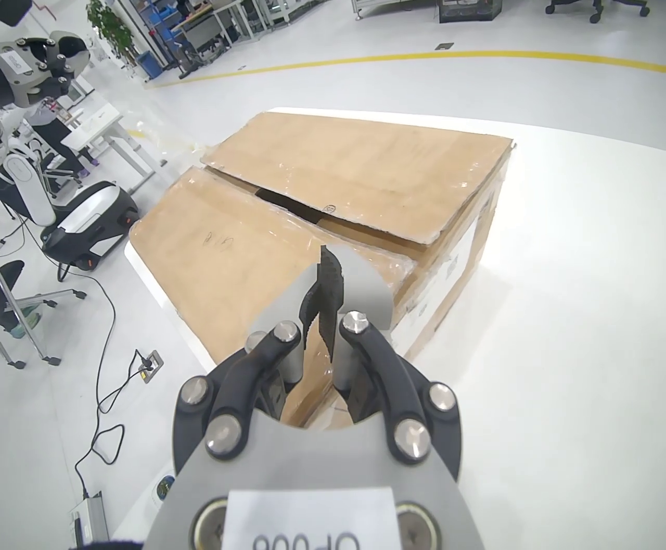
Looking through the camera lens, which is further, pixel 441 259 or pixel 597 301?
pixel 597 301

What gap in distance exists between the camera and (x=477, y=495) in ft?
0.625

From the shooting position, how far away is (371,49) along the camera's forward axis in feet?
7.247

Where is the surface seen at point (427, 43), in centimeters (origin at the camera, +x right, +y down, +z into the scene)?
(83.8, -181.6, 195.2)

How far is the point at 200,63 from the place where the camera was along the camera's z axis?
13.521 feet

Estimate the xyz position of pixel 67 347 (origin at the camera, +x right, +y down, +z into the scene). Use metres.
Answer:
(-1.609, 0.526, 1.447)

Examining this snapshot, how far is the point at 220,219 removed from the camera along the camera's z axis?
0.229m

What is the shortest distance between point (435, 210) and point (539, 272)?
0.677ft

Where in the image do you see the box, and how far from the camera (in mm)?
(336,172), 210 mm

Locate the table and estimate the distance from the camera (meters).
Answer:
[573,235], 0.271 meters

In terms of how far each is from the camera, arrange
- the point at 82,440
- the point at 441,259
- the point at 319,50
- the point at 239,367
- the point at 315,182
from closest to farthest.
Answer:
the point at 239,367
the point at 441,259
the point at 315,182
the point at 82,440
the point at 319,50

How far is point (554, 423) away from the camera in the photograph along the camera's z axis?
7.72 inches

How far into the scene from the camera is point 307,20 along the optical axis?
351.5cm

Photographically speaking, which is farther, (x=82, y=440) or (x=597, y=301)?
(x=82, y=440)

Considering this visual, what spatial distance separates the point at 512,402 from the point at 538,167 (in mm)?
314

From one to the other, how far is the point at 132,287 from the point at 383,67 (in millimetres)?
2462

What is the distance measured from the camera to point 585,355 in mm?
212

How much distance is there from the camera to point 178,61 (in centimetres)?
413.6

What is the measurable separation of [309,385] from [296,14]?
5.444 m
